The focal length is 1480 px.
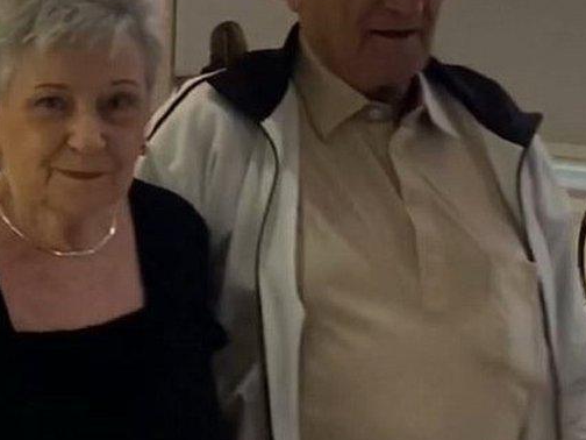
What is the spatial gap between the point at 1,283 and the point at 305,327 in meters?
0.39

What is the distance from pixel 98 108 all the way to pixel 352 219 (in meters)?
0.40

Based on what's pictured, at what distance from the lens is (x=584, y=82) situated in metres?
17.7

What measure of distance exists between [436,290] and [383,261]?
8 cm

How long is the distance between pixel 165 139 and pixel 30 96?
0.30 meters

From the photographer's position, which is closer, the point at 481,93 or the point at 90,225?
the point at 90,225

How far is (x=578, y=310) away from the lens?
2.03 meters

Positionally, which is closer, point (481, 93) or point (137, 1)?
point (137, 1)

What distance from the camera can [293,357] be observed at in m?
1.81

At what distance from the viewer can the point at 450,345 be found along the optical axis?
1884mm

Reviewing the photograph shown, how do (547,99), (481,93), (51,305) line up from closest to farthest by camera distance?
(51,305), (481,93), (547,99)

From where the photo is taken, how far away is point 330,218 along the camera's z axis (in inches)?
74.2

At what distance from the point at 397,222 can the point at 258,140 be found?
8.2 inches

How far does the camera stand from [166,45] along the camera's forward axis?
72.3 inches

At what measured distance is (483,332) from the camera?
190cm

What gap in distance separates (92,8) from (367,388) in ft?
1.93

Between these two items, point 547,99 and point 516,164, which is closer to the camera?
point 516,164

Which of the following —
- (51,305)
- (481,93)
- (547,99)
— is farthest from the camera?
(547,99)

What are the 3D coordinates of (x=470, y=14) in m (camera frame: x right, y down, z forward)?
(2.26, -2.62, 18.95)

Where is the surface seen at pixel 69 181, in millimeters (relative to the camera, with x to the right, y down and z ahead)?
(-251, -44, 1648)

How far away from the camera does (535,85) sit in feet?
60.2

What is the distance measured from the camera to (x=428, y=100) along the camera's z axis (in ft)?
6.42

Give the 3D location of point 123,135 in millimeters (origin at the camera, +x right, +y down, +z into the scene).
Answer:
(-191, -95, 1666)
